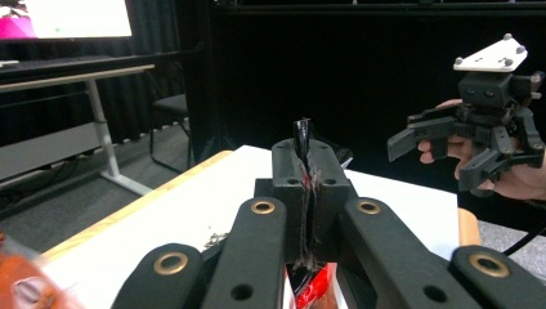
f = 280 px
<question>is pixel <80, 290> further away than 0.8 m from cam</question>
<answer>nope</answer>
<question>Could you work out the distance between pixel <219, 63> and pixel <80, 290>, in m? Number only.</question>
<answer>1.34</answer>
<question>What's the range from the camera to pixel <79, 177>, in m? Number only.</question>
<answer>1.85</answer>
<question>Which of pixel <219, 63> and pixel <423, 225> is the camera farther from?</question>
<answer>pixel <219, 63></answer>
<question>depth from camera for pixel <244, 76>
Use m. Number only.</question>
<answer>1.51</answer>
